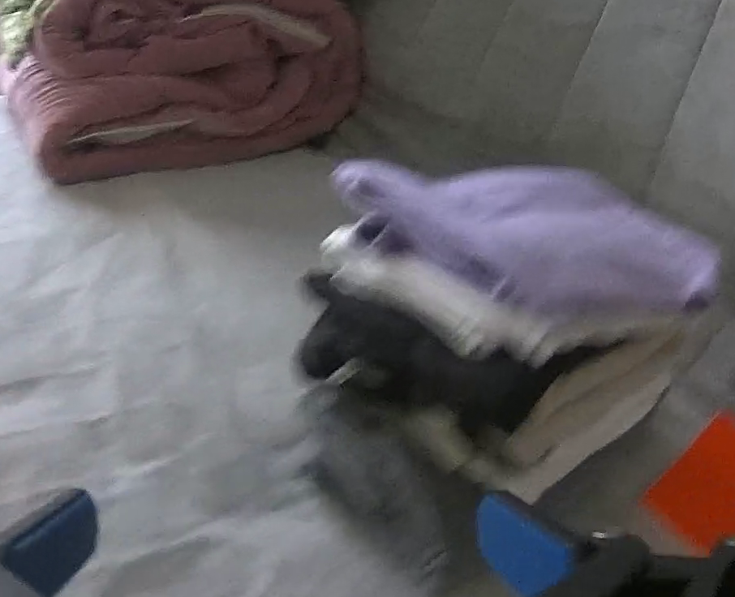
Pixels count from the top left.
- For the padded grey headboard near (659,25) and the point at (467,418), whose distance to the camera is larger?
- the padded grey headboard near (659,25)
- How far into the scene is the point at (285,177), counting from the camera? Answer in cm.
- approximately 82.2 cm
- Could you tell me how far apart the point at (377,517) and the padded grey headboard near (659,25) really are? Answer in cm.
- approximately 59.0 cm
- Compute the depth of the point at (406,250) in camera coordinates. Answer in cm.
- approximately 31.2 cm
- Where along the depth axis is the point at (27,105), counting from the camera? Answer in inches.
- approximately 30.5 in
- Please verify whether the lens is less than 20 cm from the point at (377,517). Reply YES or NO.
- NO
